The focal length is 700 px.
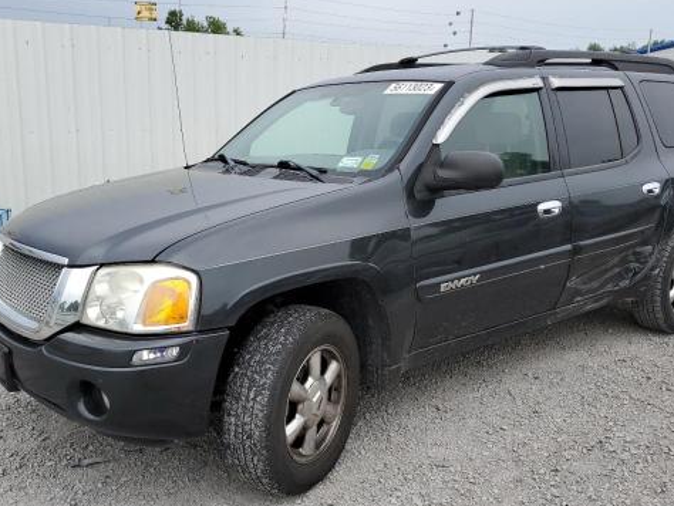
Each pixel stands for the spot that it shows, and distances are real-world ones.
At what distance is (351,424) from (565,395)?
4.81 feet

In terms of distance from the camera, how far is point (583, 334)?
4902mm

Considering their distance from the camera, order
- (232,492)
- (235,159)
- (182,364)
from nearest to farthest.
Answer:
(182,364), (232,492), (235,159)

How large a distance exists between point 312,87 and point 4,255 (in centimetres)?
209

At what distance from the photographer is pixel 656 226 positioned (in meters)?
4.42

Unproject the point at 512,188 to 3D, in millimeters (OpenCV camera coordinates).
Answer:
(886, -325, 3539)

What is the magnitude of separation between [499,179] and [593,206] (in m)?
1.10

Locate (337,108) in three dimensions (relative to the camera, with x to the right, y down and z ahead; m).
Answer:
(0.00, -0.79, 3.88)

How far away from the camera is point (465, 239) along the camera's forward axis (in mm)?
3270

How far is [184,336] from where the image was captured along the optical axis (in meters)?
2.45

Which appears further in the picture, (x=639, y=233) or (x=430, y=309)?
(x=639, y=233)

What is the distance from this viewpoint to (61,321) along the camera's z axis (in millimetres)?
2515

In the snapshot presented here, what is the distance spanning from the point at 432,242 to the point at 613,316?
2744mm

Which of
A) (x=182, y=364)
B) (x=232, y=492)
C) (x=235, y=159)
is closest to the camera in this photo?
(x=182, y=364)

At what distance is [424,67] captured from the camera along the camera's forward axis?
4020 mm

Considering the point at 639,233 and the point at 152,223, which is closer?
the point at 152,223

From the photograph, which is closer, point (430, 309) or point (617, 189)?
point (430, 309)

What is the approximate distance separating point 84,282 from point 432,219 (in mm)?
1507

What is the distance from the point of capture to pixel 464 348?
11.5ft

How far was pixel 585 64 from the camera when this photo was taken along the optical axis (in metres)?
4.44

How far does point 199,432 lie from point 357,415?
1220mm

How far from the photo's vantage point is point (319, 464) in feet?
9.47

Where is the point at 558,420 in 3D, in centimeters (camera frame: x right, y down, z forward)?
(114, 87, 359)
